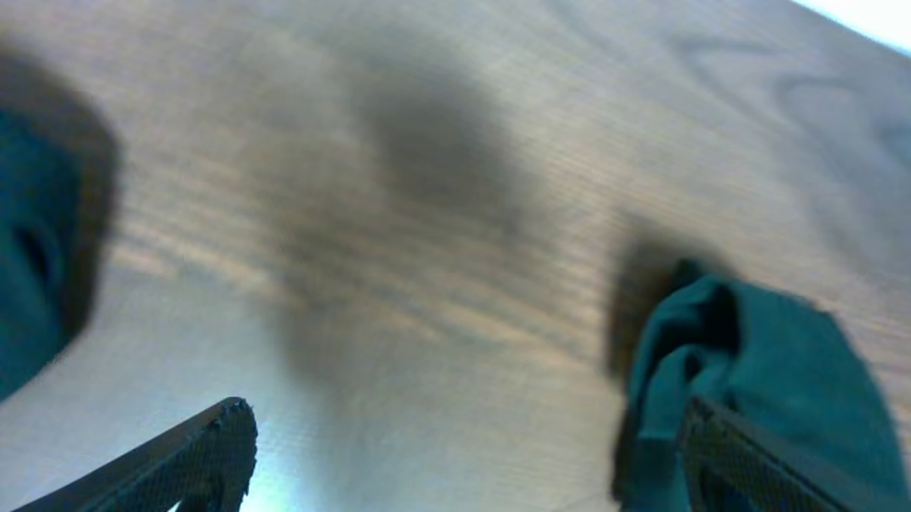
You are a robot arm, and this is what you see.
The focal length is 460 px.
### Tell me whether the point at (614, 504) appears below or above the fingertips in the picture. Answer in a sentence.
The point at (614, 504) appears below the fingertips in the picture.

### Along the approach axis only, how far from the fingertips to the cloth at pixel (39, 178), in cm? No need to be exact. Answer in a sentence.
Only counting the approach direction, the cloth at pixel (39, 178) is forward of the fingertip plane by 9 cm.

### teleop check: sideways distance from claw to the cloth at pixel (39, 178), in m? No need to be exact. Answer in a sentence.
The side-to-side move that centers the gripper on the cloth at pixel (39, 178) is 0.15 m left.

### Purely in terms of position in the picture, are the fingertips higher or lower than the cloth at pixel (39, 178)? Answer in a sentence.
In the picture, the fingertips appear lower than the cloth at pixel (39, 178).

